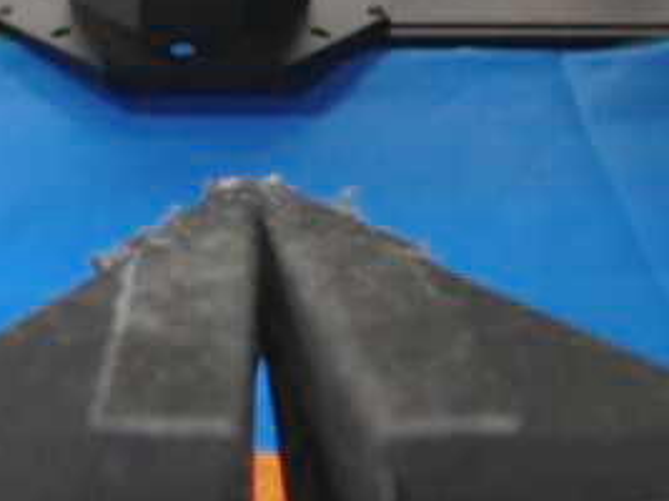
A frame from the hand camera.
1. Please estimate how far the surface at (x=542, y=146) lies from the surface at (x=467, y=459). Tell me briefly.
Roughly 658 mm.
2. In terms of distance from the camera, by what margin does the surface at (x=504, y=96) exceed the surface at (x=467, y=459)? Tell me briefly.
The surface at (x=504, y=96) sits 688 mm further back.
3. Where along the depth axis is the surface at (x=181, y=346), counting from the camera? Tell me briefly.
I'd estimate 102 mm.
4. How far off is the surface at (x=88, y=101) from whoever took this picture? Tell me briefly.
750 mm from the camera.
